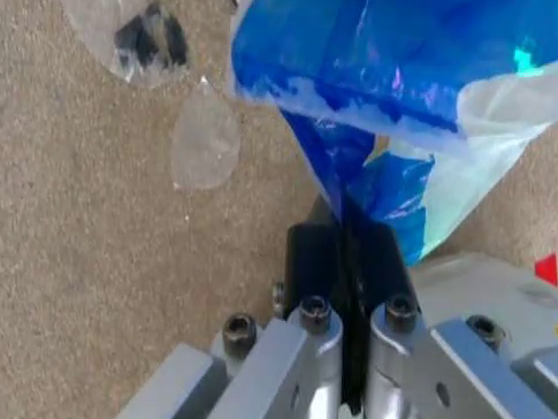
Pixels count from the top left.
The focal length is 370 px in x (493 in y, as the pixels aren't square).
Operator: Farther one, pixel [266, 244] or pixel [22, 132]? Use a full sentence.
Robot: Of pixel [266, 244] and pixel [22, 132], the camera is farther from pixel [266, 244].
Operator: Looking at this photo, what's the depth of pixel [119, 51] in inches? Use a full sentence.
Robot: The z-distance from the camera to pixel [119, 51] is 14 in.
Operator: Estimate the distance from the camera to pixel [163, 294]. (Unit: inches) Use a full sentence.
Robot: From the lens, pixel [163, 294] is about 15 in away.
Operator: If I'm looking through this camera, how far away is pixel [158, 160] in inches? Use a full sentence.
Robot: The scene depth at pixel [158, 160] is 14 in.
Operator: In this image, is pixel [77, 154] over 30 in away from the camera?
Robot: no
Operator: Given 6 in, is pixel [69, 189] nearer the camera than that?
Robot: no
